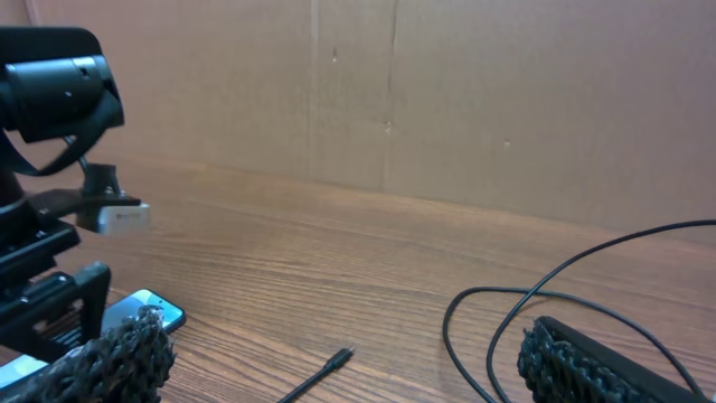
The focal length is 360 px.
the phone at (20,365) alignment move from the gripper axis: 11 inches left / 7 inches down
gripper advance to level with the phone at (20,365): 6 inches
